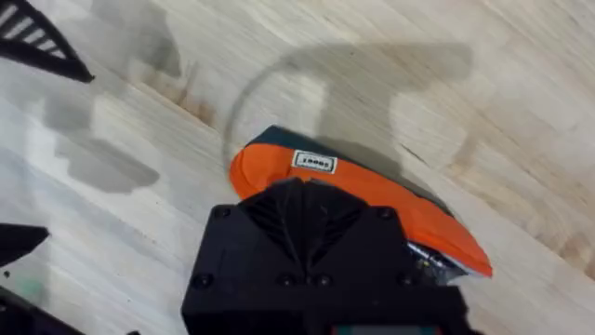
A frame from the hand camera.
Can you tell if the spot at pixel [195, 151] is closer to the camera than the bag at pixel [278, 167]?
nope
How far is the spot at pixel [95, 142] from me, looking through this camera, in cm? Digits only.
33.5
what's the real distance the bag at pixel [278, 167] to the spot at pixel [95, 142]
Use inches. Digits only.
7.7
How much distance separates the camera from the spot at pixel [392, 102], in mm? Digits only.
314
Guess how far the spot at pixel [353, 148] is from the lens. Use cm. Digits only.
32.5
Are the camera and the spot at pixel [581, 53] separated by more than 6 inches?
yep
